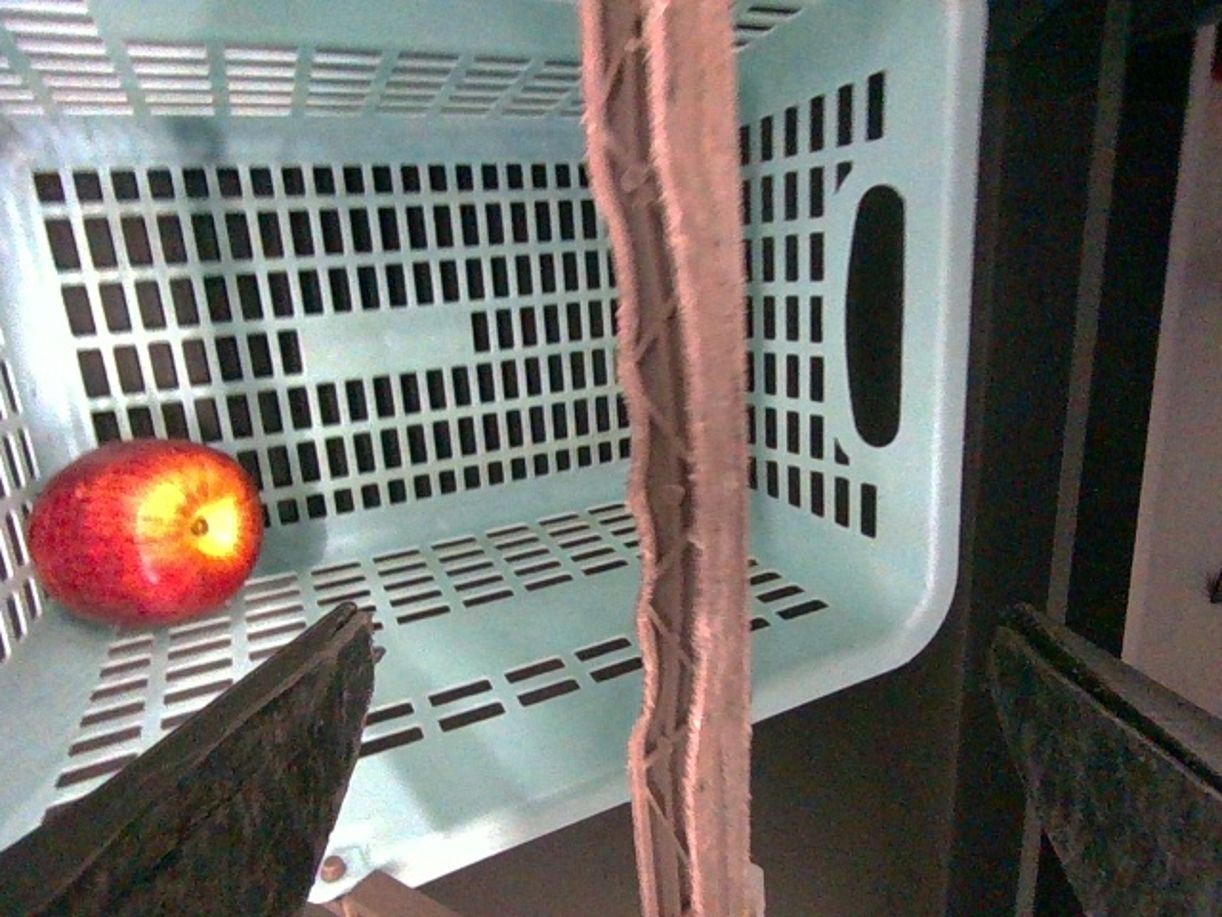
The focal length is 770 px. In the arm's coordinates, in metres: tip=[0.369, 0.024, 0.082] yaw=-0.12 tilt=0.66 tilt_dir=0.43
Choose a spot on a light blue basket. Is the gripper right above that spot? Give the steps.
Light blue basket: at (478, 230)
Spot straight below the gripper: (260, 398)
Gap right in the picture ≈ 0.105 m
Gap up in the picture ≈ 0.082 m
Picture right, in the arm's axes = (cos(yaw), sin(yaw)) = (cos(-0.12), sin(-0.12)) = (0.993, -0.120)
Picture up, in the arm's axes = (-sin(yaw), cos(yaw)) = (0.120, 0.993)
Move = gap right · picture right + gap up · picture up = 0.105 · (0.993, -0.120) + 0.082 · (0.120, 0.993) = (0.114, 0.069) m
Target = tip + move = (0.369, 0.024) + (0.114, 0.069) = (0.483, 0.093) m
Distance to move = √(0.114² + 0.069²) = 0.133 m
Lined up (within 0.02 m)? 0.133 ≥ 0.02, so no
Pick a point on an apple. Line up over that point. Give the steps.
Apple: at (144, 528)
Spot straight below the gripper: (260, 398)
Gap right in the picture ≈ -0.053 m
Gap up in the picture ≈ -0.040 m
Picture right, in the arm's axes = (cos(yaw), sin(yaw)) = (cos(-0.12), sin(-0.12)) = (0.993, -0.120)
Picture up, in the arm's axes = (-sin(yaw), cos(yaw)) = (0.120, 0.993)
Move = gap right · picture right + gap up · picture up = -0.053 · (0.993, -0.120) + (-0.040) · (0.120, 0.993) = (-0.057, -0.033) m
Target = tip + move = (0.369, 0.024) + (-0.057, -0.033) = (0.312, -0.009) m
Distance to move = √((-0.057)² + (-0.033)²) = 0.066 m
Lined up to begin with (within 0.02 m)? 0.066 ≥ 0.02, so no
